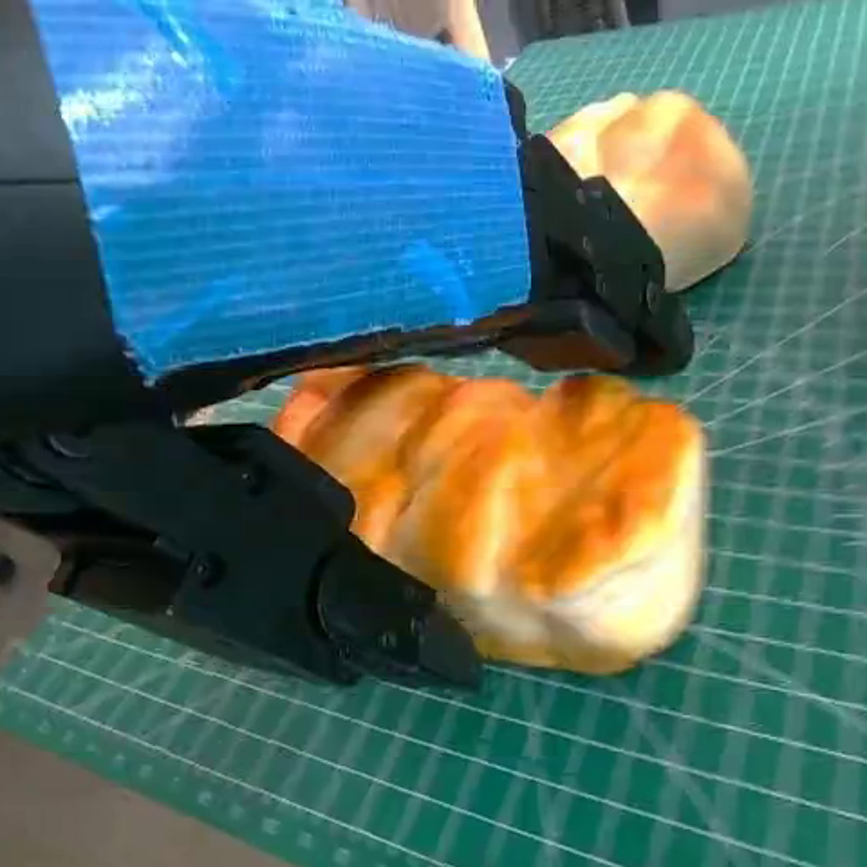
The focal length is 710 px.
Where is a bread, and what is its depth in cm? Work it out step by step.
Pixel: (669, 158)
Edge pixels: (611, 99), (734, 255)
Size in the image = sqrt((734 - 611)^2 + (255 - 99)^2) = 199 px
Physical size ≈ 6.4 cm
Distance from the camera = focal length * physical size / size in the image = 710 * 6.4 / 199 = 22.8 cm
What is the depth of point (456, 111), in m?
0.078
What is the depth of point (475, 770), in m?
0.142
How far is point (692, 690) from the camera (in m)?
0.141
